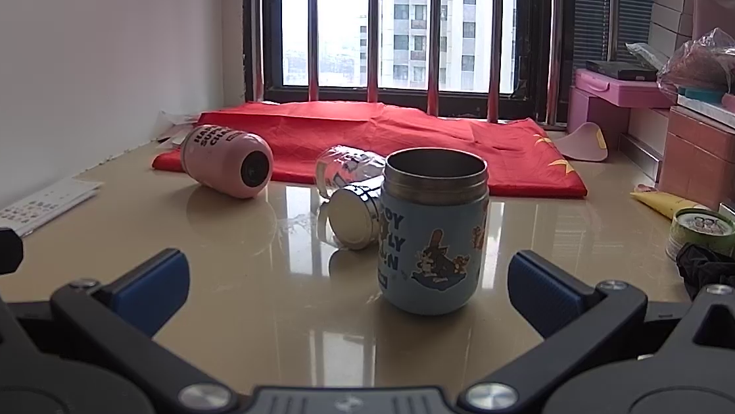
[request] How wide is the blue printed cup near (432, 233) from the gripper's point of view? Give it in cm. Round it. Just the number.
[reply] 8
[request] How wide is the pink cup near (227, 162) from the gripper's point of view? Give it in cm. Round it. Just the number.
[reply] 8
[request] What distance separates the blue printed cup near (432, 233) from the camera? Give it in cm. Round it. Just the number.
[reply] 33
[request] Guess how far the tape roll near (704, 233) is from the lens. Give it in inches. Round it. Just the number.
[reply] 15
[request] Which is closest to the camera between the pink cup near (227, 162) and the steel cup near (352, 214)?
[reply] steel cup
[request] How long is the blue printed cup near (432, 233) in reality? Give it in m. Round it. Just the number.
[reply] 0.13
